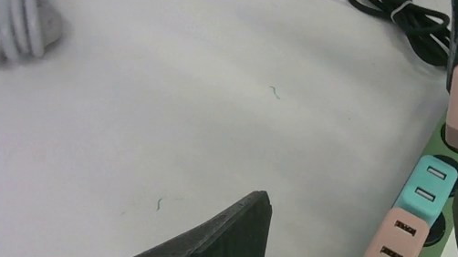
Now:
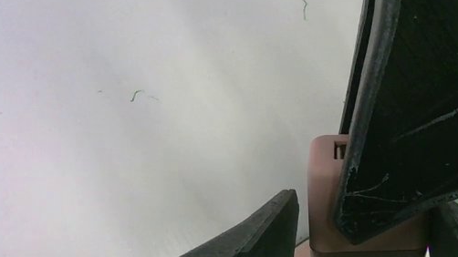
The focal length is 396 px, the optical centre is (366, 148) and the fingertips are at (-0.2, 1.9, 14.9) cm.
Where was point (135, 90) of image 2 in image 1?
[157, 200]
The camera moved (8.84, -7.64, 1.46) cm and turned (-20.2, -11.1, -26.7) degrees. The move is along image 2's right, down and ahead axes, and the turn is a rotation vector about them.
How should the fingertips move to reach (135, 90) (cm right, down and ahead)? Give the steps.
Match in image 1: (157, 200)
Lens distortion: small
With the camera's turn undone = (157, 200) rotated by (20.2, 11.1, 26.7) degrees = (268, -16)
Shift in x = 268 - 135 = 133 px
Pixels from centre = 268 - 366 = -98 px
Depth = (focal length * move right - pixels from centre * move ahead) / shift = (396 * 8.84 - (-98) * 1.46) / 133 = (3500.64 - (-143.08)) / 133 = 3643.72 / 133 = 27.4 cm
Right of the camera ≈ -16.2 cm
Down from the camera ≈ -4.1 cm
Offset = (right, down, depth) - fingertips = (-16.2, -4.1, 27.4) - (-0.2, 1.9, 14.9) = (-16.0, -6.0, 12.5) cm
Between the fingers? no
